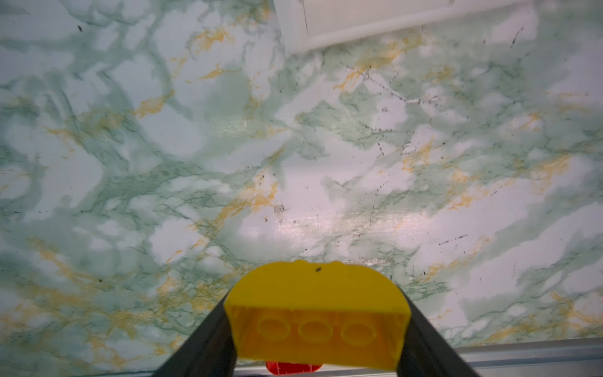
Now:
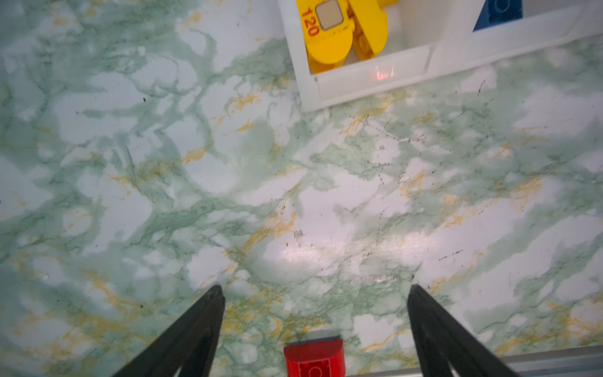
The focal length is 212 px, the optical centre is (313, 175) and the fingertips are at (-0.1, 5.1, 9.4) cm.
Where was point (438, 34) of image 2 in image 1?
out of view
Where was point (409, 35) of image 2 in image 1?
out of view
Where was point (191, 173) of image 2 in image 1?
[148, 129]
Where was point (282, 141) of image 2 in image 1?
[261, 95]
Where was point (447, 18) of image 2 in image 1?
out of view
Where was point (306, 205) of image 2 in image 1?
[289, 176]
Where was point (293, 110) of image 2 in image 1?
[275, 54]
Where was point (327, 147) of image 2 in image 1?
[317, 105]
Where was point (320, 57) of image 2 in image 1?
out of view
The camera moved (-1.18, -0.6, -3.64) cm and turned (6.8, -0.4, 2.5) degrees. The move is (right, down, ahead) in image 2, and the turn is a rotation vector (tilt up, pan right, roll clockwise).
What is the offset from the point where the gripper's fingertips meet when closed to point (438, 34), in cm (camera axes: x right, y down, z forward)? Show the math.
In image 1: out of view, so can't triangulate
Estimated depth ≈ 15.7 cm
Right of the camera ≈ 9.2 cm
Down from the camera ≈ -9.8 cm
From the fingertips = (right, down, depth) - fingertips = (9.2, -9.8, 15.7) - (-0.1, 5.1, 9.4) = (9.3, -14.9, 6.3) cm
Is that point where the fingertips would close? no
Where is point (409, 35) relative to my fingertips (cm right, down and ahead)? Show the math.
In image 1: out of view, so can't triangulate
Estimated depth ≈ 19.7 cm
Right of the camera ≈ 8.8 cm
Down from the camera ≈ -12.2 cm
From the fingertips = (right, down, depth) - fingertips = (8.8, -12.2, 19.7) - (-0.1, 5.1, 9.4) = (8.9, -17.3, 10.3) cm
Is that point where the fingertips would close? no
